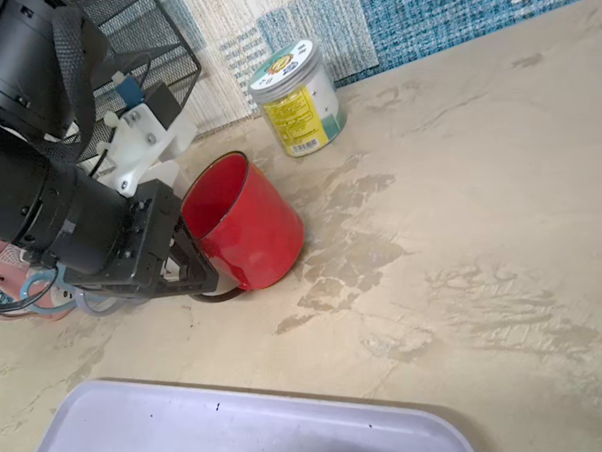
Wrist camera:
Q: I want to know how far the red mug seen at (248,232) is from the camera.
A: 33.6 centimetres.
Q: Estimate depth: the point at (545,60).
A: 42.4 centimetres.
Q: Can you tell how far the point at (122,18) is from the camera?
A: 60.9 centimetres.
Q: How far from the camera would you say the point at (276,145) is?
A: 55.0 centimetres.
